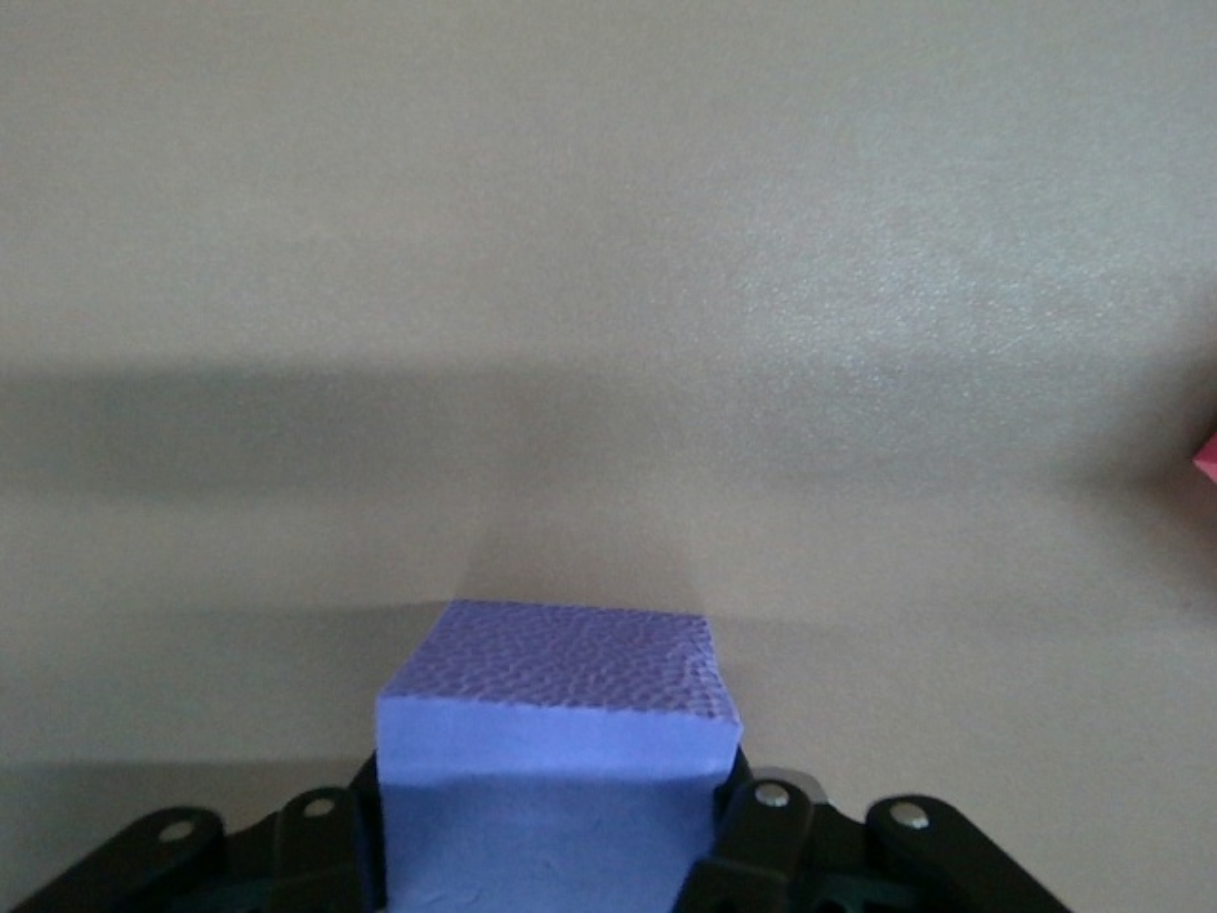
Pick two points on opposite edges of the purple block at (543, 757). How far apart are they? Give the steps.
Physical span ≈ 5.6 cm
Edges: (379, 757), (733, 757)
Span in the image = 733 − 379 = 354 px
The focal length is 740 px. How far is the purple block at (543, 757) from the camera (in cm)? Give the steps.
Depth = focal length × physical span ÷ span in the image = 740 × 5.6 ÷ 354 = 11.7 cm
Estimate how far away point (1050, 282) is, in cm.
16.4
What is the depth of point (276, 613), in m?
0.171
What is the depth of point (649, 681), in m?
0.128
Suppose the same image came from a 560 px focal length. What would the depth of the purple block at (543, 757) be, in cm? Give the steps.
Depth = focal length × physical span ÷ span in the image = 560 × 5.6 ÷ 354 = 8.9 cm
